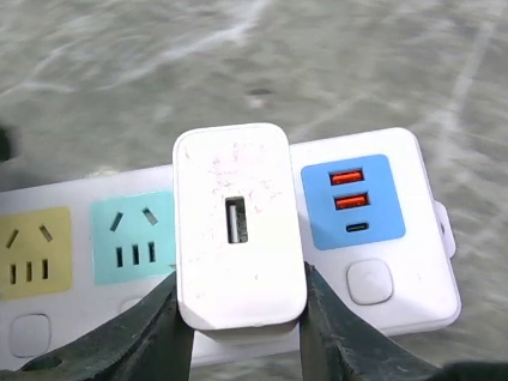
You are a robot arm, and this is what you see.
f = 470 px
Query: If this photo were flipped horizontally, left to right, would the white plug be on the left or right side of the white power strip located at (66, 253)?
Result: left
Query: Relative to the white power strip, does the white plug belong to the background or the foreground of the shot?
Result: the foreground
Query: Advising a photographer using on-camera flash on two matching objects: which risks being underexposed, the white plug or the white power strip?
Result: the white power strip
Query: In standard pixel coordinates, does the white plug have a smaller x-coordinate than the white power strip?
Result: no
